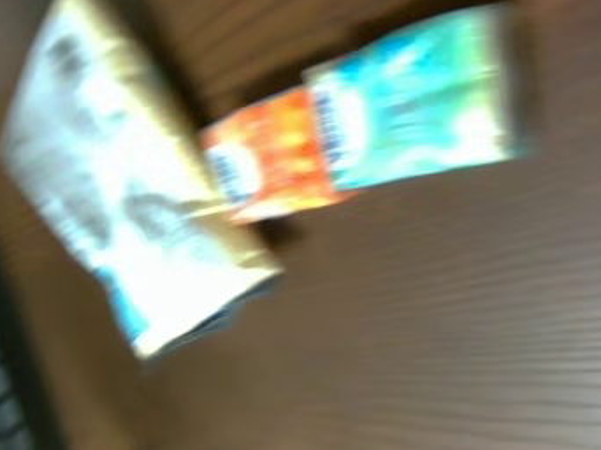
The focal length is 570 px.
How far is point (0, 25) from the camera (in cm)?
46.5
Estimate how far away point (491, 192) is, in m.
0.228
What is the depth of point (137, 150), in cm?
31.7
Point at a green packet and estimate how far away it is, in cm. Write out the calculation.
Location: (412, 94)
Endpoints: (316, 117), (504, 80)
Size in pixels = √((504 - 316)² + (117 - 80)²) = 192 px
Actual size ≈ 7.2 cm
Distance = focal length × actual size / size in pixels = 570 × 7.2 / 192 = 21.4 cm
